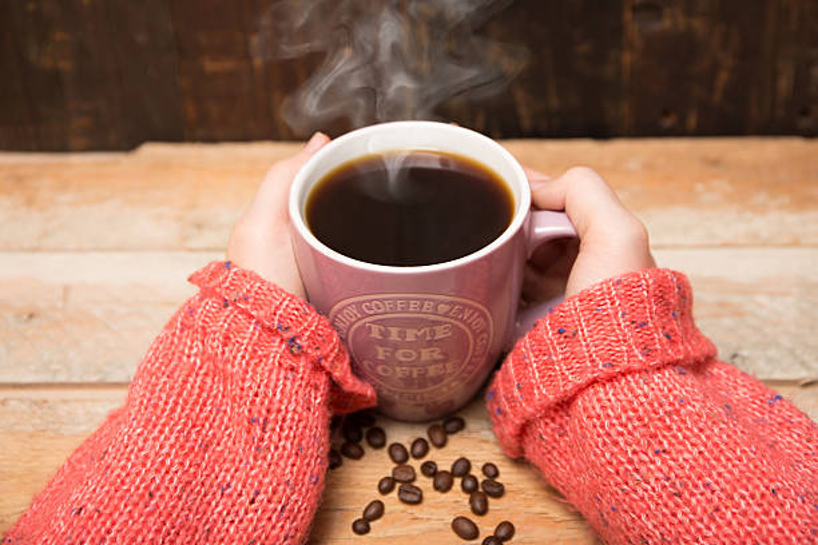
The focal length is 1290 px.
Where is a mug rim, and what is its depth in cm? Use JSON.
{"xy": [394, 269], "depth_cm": 43.7}
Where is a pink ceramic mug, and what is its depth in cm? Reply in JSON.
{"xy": [428, 301], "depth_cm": 44.8}
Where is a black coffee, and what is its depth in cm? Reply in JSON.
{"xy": [409, 207], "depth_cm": 48.5}
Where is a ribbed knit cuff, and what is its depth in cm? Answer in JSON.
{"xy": [596, 346], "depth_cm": 45.6}
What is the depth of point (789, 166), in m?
0.638
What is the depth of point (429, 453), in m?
0.519
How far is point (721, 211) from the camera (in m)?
0.613
